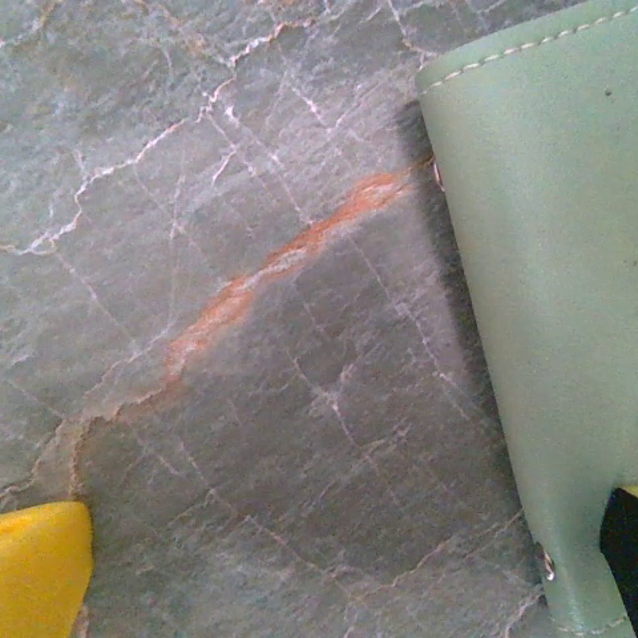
If we only count the gripper's forward direction, how far is the sage-green card holder at [598, 126] from the fingertips (m)? Reply in plain English.
Along where the gripper points, the separation between its tips and the sage-green card holder at [598, 126] is 0.014m.

Move the end effector until it points at the sage-green card holder at [598, 126] — how far in each direction, sideways and vertical (m)? Reply in plain English.
You point straight at the sage-green card holder at [598, 126] after moving 0.037m right and 0.064m up.

